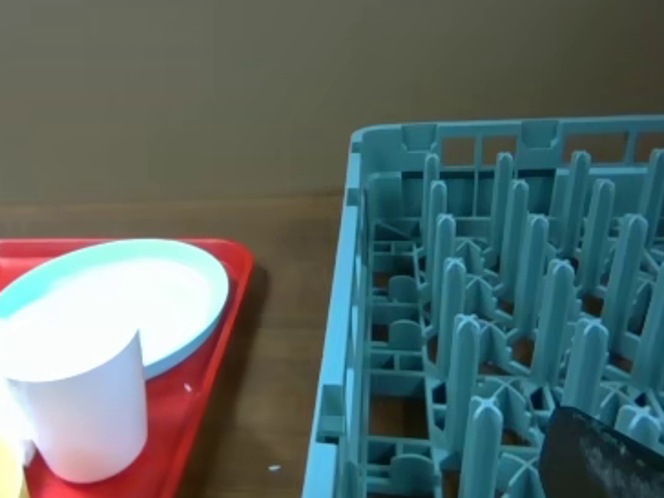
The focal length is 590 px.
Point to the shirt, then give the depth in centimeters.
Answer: This photo doesn't show any shirt.
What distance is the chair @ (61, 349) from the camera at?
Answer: This photo doesn't show any chair.
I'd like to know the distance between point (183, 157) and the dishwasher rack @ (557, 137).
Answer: 36.2cm.
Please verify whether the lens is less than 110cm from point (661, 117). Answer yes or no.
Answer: Yes.
